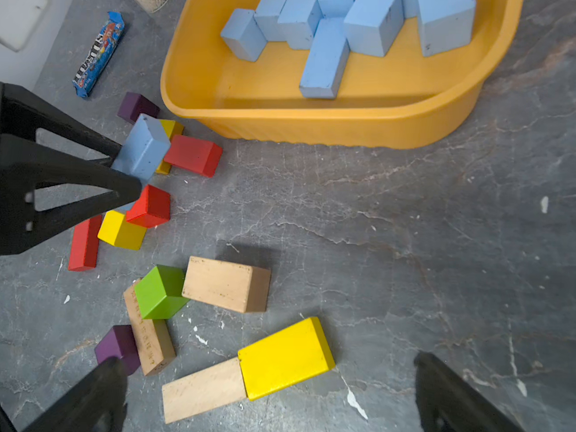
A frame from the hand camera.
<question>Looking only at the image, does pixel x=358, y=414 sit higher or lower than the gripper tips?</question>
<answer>lower</answer>
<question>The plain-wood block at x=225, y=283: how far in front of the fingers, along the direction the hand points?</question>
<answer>10.2 centimeters</answer>
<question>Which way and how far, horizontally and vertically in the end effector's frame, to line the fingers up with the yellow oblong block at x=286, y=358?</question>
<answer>right 1.0 centimeters, then down 8.3 centimeters</answer>
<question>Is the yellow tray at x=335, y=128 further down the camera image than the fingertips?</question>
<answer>no</answer>
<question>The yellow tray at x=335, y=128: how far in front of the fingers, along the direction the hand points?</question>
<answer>11.7 centimeters</answer>
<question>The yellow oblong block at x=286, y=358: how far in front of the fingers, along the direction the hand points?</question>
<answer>6.6 centimeters</answer>
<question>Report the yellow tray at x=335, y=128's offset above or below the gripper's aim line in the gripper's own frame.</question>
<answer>up 4.3 centimeters</answer>
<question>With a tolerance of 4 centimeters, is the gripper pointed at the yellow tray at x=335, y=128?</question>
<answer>no</answer>
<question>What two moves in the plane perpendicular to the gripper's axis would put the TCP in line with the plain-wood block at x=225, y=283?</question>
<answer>left 3.3 centimeters, then down 5.7 centimeters</answer>
